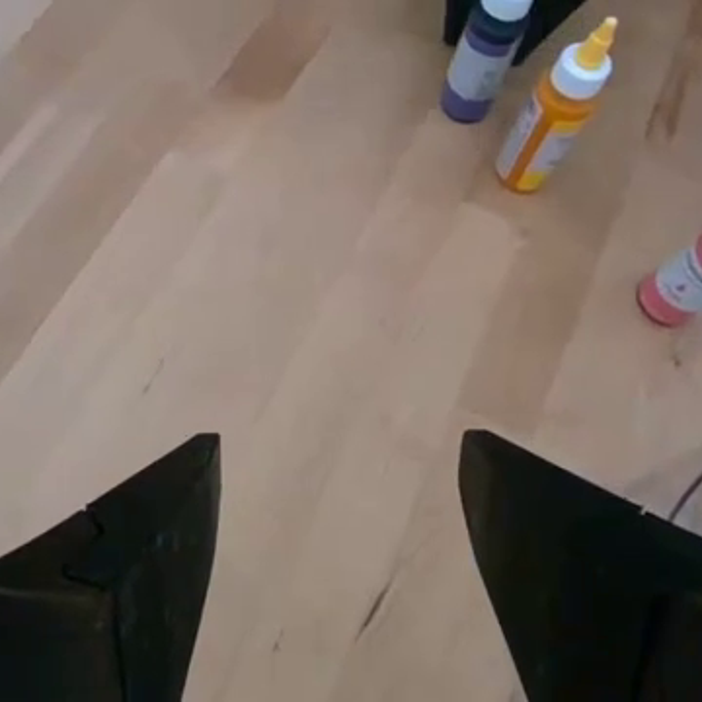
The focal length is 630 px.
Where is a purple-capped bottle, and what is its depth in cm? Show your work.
Location: (482, 59)
Opposite edges: (459, 46), (508, 67)
Span in pixels = sqrt((508 - 459)**2 + (67 - 46)**2) = 53 px
Actual span ~ 3.3 cm
Distance = focal length * actual span / span in pixels = 630 * 3.3 / 53 = 39.2 cm
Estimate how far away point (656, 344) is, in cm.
38.1
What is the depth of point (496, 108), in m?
0.439
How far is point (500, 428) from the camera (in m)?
0.357
